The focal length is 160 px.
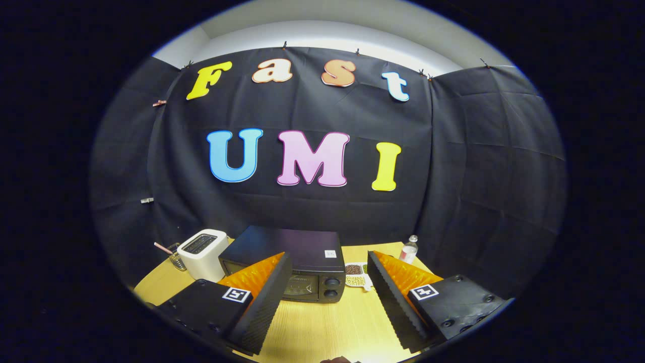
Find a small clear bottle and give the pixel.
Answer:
(409, 249)

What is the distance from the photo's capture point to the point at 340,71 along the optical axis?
818 mm

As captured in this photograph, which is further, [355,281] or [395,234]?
[395,234]

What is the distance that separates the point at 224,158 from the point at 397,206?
112.2 cm

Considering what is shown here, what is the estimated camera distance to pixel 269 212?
2.897 feet

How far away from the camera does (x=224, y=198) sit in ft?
2.70

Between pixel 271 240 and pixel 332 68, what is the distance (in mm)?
1153

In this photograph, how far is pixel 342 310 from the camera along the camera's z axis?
34.5 centimetres

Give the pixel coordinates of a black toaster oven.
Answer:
(297,259)

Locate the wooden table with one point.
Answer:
(322, 327)

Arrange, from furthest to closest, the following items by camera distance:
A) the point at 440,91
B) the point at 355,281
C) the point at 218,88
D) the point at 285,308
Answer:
the point at 440,91
the point at 218,88
the point at 355,281
the point at 285,308

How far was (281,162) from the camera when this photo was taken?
85.4cm

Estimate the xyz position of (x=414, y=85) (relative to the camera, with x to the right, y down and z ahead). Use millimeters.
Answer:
(688, -926, 922)

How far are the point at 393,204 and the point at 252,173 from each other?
34.96 inches

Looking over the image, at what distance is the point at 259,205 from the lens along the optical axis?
0.87 metres

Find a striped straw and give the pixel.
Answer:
(162,248)

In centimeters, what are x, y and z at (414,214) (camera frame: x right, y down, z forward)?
(63.6, 21.5, 107.0)

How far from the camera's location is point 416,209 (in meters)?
1.07

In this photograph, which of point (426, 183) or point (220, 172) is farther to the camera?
point (426, 183)

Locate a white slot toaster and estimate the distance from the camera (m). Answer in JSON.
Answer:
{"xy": [203, 253], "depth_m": 0.361}

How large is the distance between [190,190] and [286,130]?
710mm

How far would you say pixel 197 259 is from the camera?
1.095 feet
